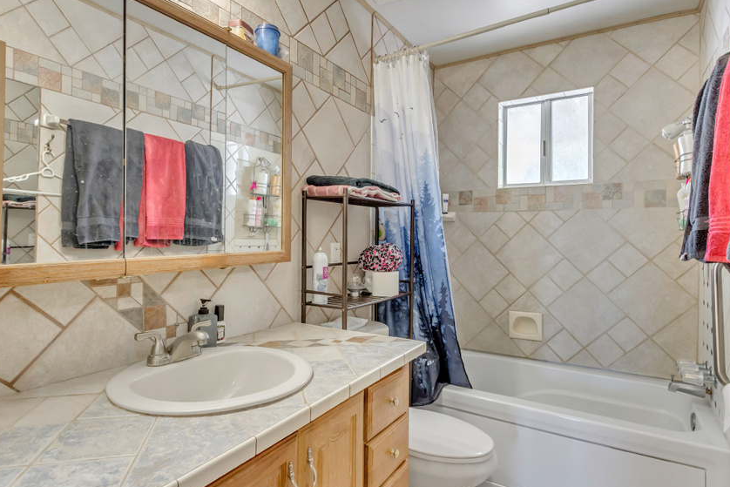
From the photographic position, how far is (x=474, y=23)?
2.26 m

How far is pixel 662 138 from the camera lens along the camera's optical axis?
2.16 meters

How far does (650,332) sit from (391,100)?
1892mm

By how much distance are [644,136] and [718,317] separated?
4.14 ft

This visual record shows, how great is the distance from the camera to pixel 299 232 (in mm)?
1681

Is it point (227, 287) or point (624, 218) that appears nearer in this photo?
point (227, 287)

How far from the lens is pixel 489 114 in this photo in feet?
8.64

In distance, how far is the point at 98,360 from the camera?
102 centimetres

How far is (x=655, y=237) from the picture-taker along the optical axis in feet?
7.22

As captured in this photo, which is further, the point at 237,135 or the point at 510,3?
the point at 510,3

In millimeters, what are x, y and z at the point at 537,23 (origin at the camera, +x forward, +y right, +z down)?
(2247, 970, -1238)

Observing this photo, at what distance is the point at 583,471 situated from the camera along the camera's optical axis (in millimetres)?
1688

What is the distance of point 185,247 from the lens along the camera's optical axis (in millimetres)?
1168

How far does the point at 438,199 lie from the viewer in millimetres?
2048

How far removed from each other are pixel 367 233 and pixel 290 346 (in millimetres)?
967

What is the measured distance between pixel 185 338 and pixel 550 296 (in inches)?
83.3

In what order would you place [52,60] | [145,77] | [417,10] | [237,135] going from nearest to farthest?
[52,60]
[145,77]
[237,135]
[417,10]

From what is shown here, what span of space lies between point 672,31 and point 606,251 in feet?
4.02

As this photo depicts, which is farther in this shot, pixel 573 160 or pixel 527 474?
pixel 573 160

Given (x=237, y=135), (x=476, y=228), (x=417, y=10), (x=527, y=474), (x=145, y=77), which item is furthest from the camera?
(x=476, y=228)

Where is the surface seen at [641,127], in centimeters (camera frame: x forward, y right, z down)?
(222, 153, -64)

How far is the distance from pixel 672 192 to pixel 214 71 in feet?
7.59

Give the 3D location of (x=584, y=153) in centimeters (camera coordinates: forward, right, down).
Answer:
(245, 134, -55)
